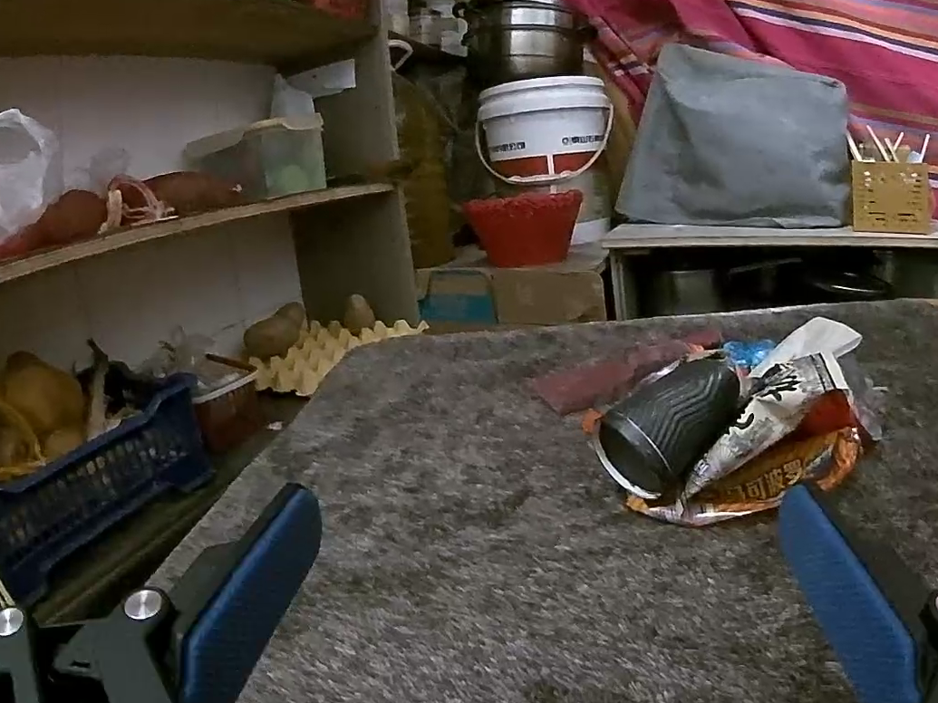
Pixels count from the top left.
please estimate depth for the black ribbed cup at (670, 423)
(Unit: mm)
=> roughly 294 mm
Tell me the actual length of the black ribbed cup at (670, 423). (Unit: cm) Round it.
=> roughly 9 cm
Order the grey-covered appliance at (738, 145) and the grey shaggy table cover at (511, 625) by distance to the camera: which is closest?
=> the grey shaggy table cover
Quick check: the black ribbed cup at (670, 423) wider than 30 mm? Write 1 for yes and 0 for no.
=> 1
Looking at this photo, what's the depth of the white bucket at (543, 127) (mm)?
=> roughly 1136 mm
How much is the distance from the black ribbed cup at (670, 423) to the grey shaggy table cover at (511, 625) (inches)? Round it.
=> roughly 5 in
